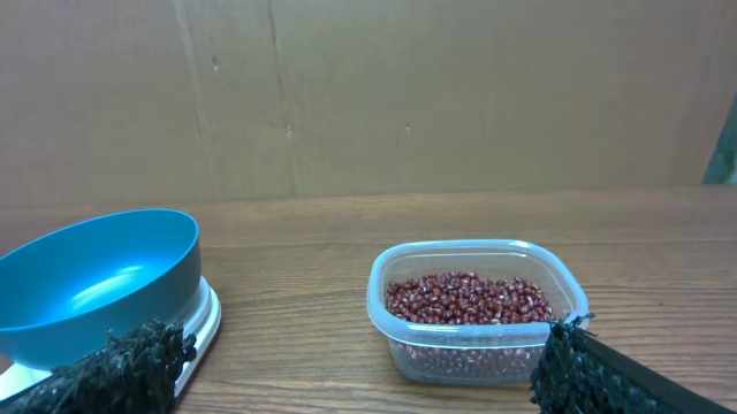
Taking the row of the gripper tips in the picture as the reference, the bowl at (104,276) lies above it.
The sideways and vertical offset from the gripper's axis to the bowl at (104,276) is 26.2 centimeters left and 14.6 centimeters down.
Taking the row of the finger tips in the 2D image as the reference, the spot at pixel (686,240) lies above it.
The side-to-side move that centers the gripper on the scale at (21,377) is 27.7 centimeters left.
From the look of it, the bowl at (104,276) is 36.9 centimeters from the camera.
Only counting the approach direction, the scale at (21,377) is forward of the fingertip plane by 14.0 centimeters.
